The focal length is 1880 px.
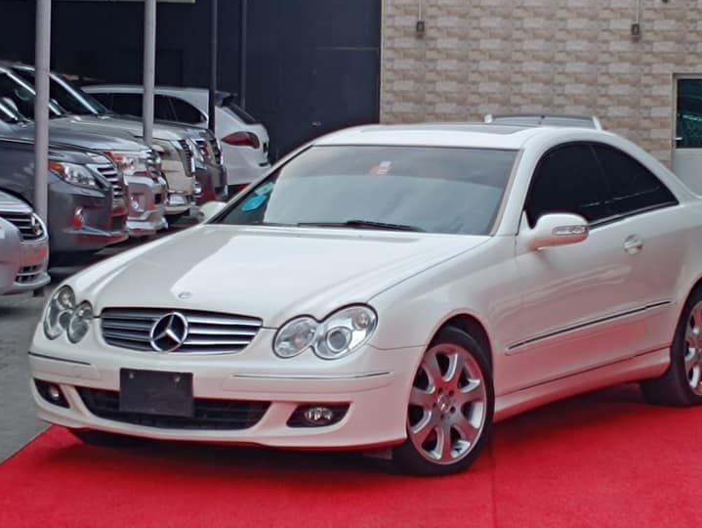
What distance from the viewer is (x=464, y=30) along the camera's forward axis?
33362 millimetres

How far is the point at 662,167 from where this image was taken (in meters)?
9.83

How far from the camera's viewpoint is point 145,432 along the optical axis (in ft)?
23.8

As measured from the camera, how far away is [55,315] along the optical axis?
7694 mm

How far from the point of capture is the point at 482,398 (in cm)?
754

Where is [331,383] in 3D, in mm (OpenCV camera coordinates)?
(-73, 444, 6969)

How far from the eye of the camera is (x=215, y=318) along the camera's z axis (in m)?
7.17

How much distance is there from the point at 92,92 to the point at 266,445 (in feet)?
61.9

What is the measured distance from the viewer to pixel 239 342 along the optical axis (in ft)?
23.2

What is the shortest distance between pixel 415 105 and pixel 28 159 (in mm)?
18389

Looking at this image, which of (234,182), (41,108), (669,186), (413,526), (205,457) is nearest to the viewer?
(413,526)

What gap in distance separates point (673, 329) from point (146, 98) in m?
11.6

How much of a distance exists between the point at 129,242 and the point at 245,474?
47.3 feet

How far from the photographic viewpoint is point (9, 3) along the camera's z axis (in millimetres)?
34236

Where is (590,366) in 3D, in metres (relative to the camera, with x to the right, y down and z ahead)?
(1.08, 0.46, 8.45)

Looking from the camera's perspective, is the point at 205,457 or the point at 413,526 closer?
the point at 413,526

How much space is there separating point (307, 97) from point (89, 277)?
26.0 m

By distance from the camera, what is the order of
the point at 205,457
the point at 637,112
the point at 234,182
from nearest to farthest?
the point at 205,457
the point at 234,182
the point at 637,112

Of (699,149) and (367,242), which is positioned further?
(699,149)

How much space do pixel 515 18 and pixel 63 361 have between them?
86.7ft

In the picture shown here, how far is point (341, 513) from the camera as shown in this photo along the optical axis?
22.0 ft

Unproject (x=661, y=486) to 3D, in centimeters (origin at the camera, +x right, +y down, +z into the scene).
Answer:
(120, 86, 726)

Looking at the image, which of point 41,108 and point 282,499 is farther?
point 41,108
